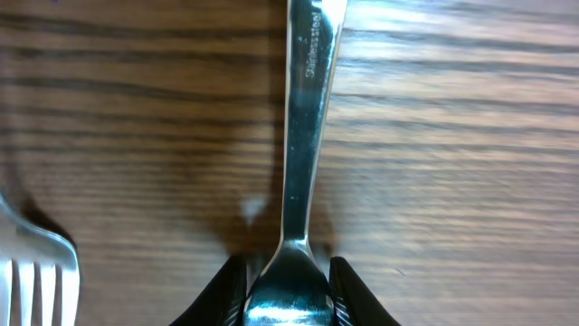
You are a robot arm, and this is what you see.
the surface at column 336, row 206 depth (mm) ... 89
the surface at column 341, row 137 depth (mm) ... 79
the surface at column 517, row 87 depth (mm) ... 75
